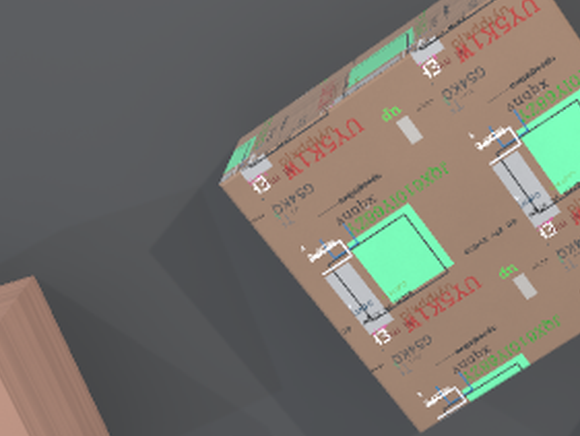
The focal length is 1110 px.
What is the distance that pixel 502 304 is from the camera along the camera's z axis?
280 millimetres

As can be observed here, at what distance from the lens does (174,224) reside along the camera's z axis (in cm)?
32.2

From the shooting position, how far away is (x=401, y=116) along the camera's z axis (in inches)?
10.42

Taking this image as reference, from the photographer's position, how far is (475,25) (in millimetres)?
255

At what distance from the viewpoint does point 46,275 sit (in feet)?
1.088

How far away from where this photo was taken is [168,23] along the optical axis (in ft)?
0.987

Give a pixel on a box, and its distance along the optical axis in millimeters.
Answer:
(465, 195), 270 millimeters
